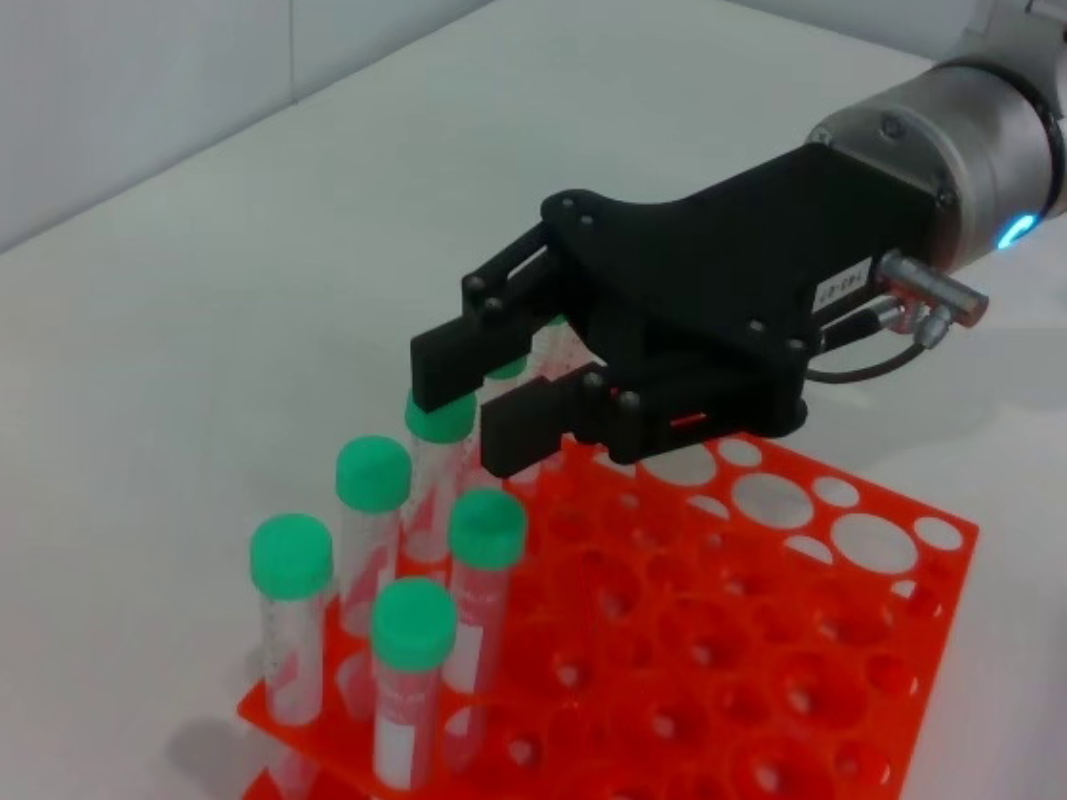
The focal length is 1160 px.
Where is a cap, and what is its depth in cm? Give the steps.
Position in the image: (415, 613)
Edge pixels: (415, 577), (415, 671)
Size in the image = 671 − 577 = 94 px
Physical size ≈ 2.2 cm
Distance = focal length × physical size / size in the image = 1160 × 2.2 / 94 = 27.1 cm
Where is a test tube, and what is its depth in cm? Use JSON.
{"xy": [292, 547], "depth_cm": 29.2}
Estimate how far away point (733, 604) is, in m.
0.382
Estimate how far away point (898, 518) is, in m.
0.421
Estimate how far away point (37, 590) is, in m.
0.428
